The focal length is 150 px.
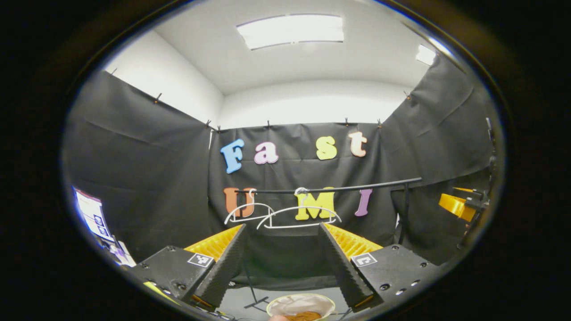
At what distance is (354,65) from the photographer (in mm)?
1637

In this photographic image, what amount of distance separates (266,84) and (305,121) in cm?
178.0

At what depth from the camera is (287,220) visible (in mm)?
1042

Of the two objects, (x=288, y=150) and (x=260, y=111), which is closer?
(x=288, y=150)

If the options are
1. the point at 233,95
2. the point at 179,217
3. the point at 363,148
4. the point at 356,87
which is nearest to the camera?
the point at 179,217

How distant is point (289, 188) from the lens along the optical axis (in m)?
1.081

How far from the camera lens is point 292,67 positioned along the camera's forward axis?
1915 millimetres

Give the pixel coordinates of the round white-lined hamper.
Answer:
[299, 304]

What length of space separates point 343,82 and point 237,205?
97.69 inches

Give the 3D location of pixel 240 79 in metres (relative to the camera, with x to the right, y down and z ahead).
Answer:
(-0.819, -1.785, 2.160)

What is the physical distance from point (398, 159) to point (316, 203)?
2.473 ft

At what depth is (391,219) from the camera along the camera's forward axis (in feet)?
2.674

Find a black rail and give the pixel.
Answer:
(339,188)

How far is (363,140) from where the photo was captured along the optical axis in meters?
1.076

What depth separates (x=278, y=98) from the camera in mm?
2105

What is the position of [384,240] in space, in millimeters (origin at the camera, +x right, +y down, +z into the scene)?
(826, 718, 785)

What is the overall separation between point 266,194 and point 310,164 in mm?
433

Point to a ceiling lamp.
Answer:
[292, 30]

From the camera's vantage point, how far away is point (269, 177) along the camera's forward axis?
112.7 centimetres

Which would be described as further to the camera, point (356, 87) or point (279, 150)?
point (356, 87)

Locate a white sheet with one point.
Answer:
[91,214]
